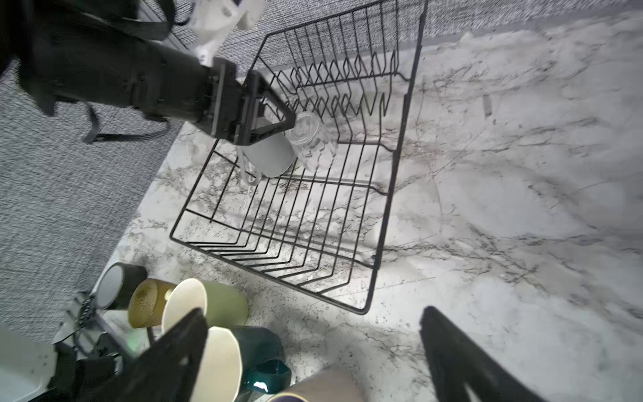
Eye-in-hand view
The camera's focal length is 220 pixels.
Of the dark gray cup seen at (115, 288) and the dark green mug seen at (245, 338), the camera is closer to the dark green mug.
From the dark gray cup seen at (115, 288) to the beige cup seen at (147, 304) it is 13.8 cm.
